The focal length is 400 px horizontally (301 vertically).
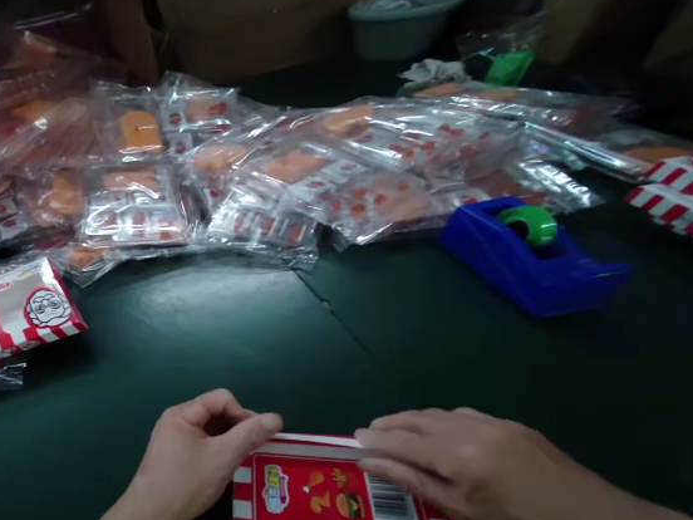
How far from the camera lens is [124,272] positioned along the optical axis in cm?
45.8

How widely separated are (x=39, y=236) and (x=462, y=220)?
0.523 meters

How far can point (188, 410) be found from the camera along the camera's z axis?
0.238 m

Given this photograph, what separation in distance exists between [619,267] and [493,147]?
27.7cm

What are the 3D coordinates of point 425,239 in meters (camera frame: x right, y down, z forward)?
(0.079, -0.029, 0.541)

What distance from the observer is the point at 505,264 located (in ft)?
1.557

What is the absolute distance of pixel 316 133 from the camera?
60.7 centimetres

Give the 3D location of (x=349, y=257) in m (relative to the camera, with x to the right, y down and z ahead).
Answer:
(0.000, -0.002, 0.504)

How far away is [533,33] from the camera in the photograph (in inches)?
34.48

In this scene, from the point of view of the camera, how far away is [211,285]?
1.451 feet

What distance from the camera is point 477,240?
1.620 feet

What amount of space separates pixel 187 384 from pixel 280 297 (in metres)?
0.159

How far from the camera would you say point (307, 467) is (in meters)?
0.265

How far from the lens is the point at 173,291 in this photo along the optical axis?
42.8 centimetres

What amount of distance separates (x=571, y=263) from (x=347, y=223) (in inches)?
7.56

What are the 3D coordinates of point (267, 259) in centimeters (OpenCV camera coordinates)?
(-8.9, -0.2, 48.7)
